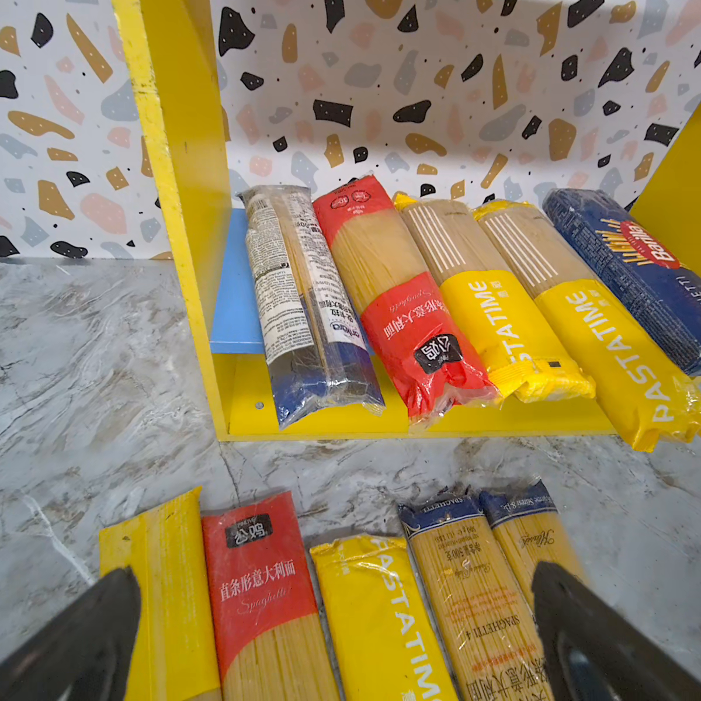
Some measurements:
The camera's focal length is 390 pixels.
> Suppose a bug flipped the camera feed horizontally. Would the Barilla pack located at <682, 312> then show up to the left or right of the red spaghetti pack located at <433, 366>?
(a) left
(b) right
a
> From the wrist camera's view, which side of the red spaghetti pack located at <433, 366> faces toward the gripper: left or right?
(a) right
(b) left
b
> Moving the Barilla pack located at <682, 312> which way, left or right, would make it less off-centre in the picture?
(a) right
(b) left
b
